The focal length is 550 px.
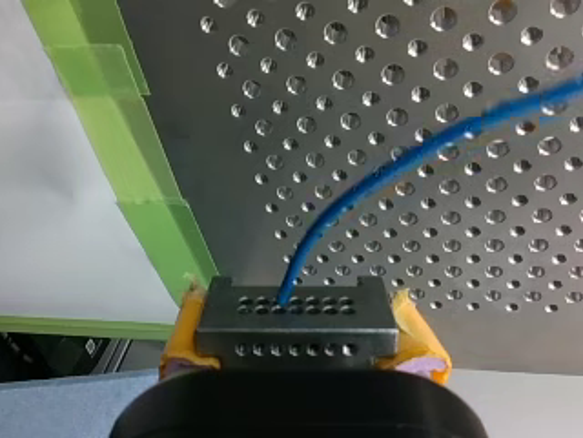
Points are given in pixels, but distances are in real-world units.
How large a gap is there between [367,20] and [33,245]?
10.66 inches

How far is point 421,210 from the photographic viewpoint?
0.271 m

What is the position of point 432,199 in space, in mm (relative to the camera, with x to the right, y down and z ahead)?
(68, -9, 265)

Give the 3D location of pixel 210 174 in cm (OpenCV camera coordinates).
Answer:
(-4.2, -2.3, 28.3)

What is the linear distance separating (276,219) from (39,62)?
13.7 centimetres

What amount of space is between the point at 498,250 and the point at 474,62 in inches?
4.22

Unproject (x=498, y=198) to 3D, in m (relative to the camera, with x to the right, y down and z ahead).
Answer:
(0.096, -0.010, 0.256)

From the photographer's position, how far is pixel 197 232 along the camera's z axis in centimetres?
31.8

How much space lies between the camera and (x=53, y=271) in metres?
0.383

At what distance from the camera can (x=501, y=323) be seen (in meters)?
0.321

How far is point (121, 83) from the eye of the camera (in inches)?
9.95

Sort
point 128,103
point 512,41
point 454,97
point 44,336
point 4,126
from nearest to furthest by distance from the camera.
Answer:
point 512,41 → point 454,97 → point 128,103 → point 4,126 → point 44,336

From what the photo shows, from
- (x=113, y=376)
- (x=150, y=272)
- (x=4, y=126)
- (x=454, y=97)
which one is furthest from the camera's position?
(x=113, y=376)

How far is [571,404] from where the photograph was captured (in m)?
0.372

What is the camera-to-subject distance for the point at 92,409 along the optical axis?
0.435m

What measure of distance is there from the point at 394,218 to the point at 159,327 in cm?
21.5

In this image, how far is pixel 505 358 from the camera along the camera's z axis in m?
0.345

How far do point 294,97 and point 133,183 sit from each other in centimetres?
11.0

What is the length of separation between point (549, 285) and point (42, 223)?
30.0 centimetres

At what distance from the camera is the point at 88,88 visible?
259 mm

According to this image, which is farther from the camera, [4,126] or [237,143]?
[4,126]

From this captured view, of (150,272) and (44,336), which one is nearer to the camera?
(150,272)

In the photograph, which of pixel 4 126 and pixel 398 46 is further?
pixel 4 126
